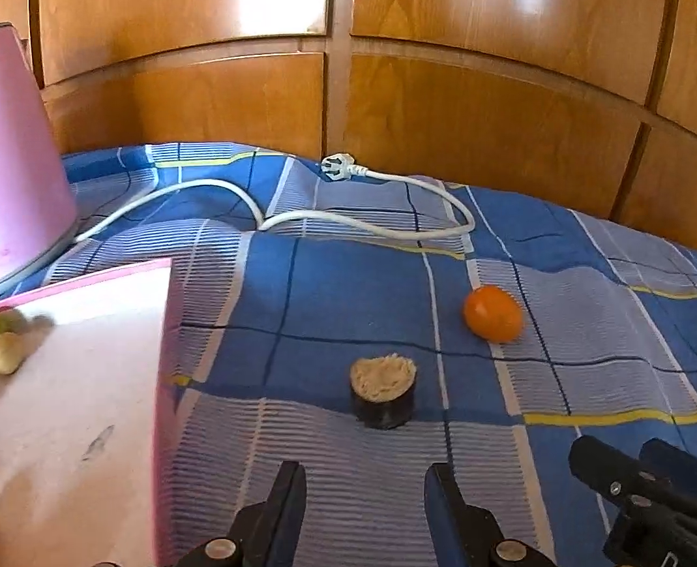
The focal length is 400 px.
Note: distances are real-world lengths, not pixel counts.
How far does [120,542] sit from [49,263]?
279 millimetres

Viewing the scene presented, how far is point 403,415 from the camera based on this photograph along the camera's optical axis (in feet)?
0.60

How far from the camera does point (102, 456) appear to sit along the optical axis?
151 mm

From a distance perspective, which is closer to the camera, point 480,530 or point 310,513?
point 480,530

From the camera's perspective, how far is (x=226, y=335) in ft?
0.76

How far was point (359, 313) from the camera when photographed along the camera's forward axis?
251 mm

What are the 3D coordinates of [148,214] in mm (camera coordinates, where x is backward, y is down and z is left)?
(-340, -71, 185)

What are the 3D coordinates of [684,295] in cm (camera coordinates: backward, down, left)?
(-32.2, -0.9, -36.0)

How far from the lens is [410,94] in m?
0.41

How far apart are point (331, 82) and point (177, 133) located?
18.6cm

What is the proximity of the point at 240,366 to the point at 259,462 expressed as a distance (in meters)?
0.06

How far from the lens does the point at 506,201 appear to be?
1.359ft

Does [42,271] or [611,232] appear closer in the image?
[42,271]

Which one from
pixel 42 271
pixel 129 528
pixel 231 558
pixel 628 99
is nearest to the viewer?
pixel 231 558

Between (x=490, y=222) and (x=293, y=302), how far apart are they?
0.23 m

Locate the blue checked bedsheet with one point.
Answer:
(367,566)

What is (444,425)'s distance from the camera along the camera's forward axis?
18.9 cm

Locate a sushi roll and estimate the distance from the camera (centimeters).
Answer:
(383,391), 17.8 centimeters

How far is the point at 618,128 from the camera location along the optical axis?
39.7cm
